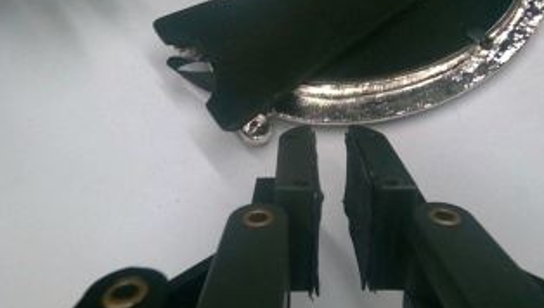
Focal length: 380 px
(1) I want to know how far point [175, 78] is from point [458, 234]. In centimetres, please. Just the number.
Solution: 13.5
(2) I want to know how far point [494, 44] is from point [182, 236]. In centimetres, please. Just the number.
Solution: 14.1
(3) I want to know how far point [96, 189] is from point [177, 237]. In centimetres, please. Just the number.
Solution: 3.8
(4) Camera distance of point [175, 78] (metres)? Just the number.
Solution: 0.165
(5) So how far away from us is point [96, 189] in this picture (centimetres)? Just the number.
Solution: 14.3
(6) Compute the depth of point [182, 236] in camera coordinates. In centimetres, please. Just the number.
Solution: 13.1
